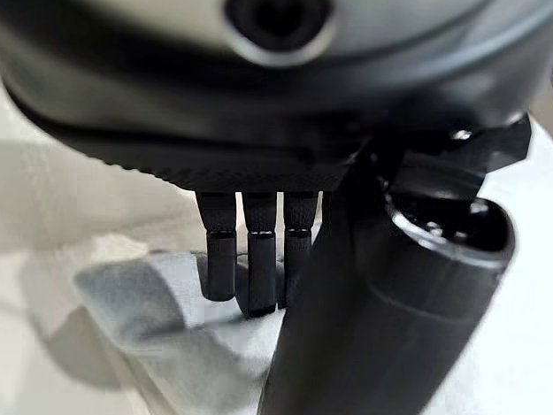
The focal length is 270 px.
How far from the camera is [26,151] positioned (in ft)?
0.499

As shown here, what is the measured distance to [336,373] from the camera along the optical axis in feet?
0.222

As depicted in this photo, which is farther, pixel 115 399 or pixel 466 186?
pixel 115 399

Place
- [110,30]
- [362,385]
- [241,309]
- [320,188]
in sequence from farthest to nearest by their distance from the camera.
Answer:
[241,309]
[320,188]
[362,385]
[110,30]

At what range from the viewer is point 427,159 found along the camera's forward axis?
5.8 centimetres

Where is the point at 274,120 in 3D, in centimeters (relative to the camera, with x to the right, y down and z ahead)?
(0.0, -1.8, 5.7)

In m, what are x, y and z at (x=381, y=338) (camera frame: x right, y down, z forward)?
(0.024, 0.030, 0.059)

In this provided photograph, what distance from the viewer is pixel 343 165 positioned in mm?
74

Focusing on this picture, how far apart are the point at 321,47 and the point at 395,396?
3.14 inches

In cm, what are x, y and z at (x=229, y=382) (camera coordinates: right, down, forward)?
(-2.2, 8.2, 12.3)

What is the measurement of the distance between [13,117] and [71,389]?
144mm

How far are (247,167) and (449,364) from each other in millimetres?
70

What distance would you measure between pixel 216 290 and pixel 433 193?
0.105m

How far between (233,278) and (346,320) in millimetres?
80

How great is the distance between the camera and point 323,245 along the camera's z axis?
6.9 centimetres

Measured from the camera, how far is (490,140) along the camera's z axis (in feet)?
0.192

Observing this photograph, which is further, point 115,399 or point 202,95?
point 115,399

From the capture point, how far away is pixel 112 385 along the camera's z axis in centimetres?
14.0

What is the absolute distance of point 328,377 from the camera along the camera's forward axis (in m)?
0.069

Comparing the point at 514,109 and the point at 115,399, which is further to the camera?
the point at 115,399

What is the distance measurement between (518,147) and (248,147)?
0.211ft

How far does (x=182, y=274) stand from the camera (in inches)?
5.39

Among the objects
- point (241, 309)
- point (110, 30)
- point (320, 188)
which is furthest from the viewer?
point (241, 309)
